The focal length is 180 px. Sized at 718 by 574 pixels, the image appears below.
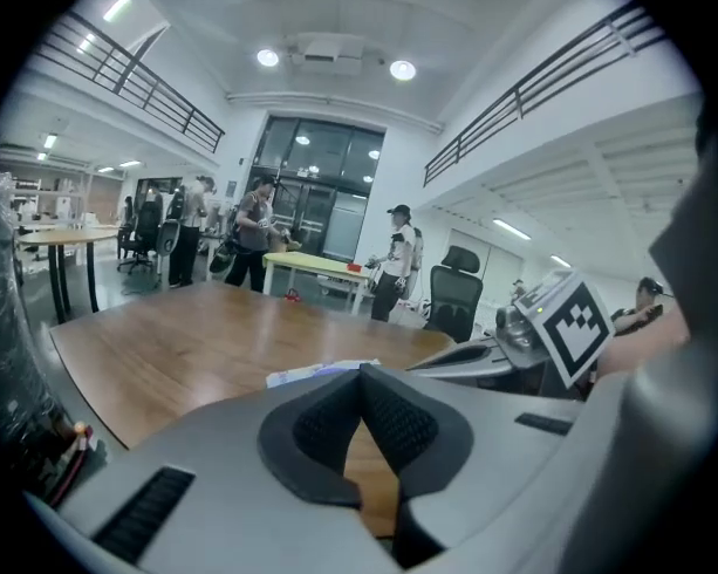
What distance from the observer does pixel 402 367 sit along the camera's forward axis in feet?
1.282

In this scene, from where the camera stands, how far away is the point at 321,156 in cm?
400.1

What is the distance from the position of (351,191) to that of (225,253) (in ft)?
11.874

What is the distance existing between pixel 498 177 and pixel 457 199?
1.449 m

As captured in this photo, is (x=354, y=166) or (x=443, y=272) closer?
(x=443, y=272)

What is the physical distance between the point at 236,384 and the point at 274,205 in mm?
5035

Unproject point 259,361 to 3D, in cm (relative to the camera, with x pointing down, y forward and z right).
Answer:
(13.8, 28.9, -18.3)

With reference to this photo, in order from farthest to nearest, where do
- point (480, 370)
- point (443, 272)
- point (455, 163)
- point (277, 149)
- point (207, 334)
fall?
point (277, 149) > point (455, 163) > point (443, 272) > point (207, 334) > point (480, 370)

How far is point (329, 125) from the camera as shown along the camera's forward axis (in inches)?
149.69

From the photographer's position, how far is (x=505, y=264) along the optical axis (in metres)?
4.728

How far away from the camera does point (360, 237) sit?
429.2 centimetres

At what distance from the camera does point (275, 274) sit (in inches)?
151.57

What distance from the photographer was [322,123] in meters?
3.767

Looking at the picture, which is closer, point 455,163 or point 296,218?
point 455,163

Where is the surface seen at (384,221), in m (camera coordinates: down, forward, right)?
(-1.633, 4.258, 0.649)

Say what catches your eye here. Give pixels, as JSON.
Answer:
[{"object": "pack", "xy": [321, 370]}]

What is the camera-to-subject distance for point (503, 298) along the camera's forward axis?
4936 millimetres

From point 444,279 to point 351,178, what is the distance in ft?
13.588
